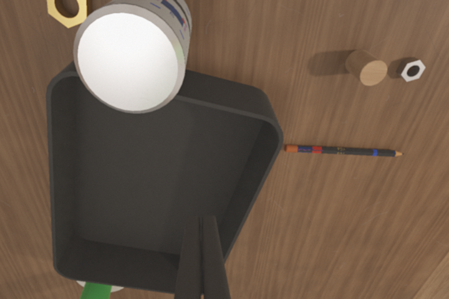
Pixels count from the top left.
The straight-line distance between the gripper tips and the bin at (152, 176) is 25.4 centimeters.
The remaining forward travel before the fingers are even with the pencil at (341, 151) is 19.3 centimeters.
Measured along the approach axis, the fingertips are short of the nut at (67, 16) by 19.6 centimeters.
The gap from the gripper tips to the nut at (414, 71) is around 29.2 centimeters.
The side offset from the fingertips to the cylinder at (366, 67) works out to 15.0 centimeters right.
The forward offset of the cylinder at (366, 67) from the gripper's fingertips along the gripper's axis is 16.8 centimeters.
Taken left-right from the claw, the can at (134, 53) is located 3.7 centimeters left.
